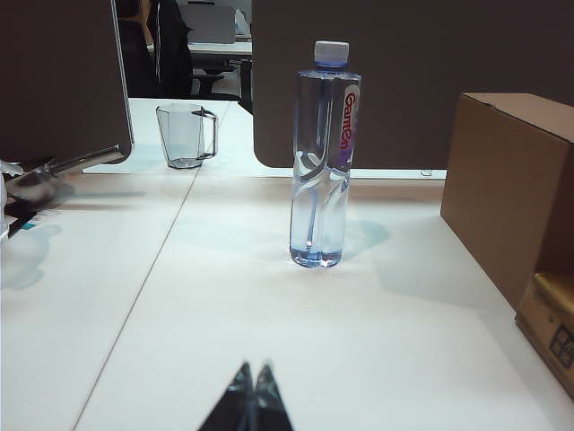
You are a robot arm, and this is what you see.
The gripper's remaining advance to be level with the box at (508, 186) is 31.0 cm.
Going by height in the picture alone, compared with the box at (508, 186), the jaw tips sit lower.
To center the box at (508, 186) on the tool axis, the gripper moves 22.0 cm right and 9.2 cm down.
